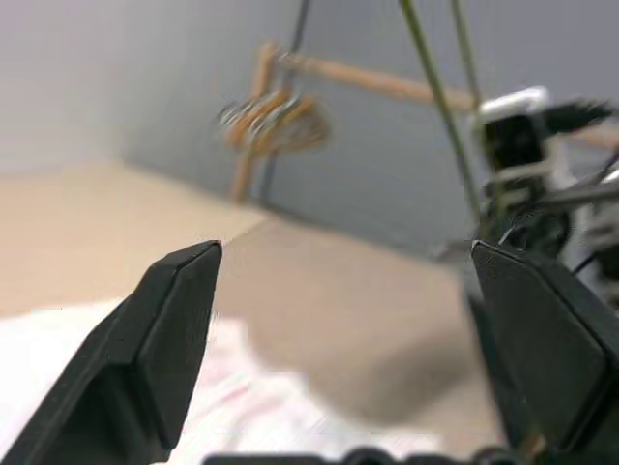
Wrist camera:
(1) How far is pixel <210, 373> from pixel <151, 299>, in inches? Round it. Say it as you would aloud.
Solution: Eleven inches.
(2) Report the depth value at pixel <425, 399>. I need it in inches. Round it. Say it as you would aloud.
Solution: Fourteen inches.
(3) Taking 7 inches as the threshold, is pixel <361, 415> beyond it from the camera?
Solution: Yes.
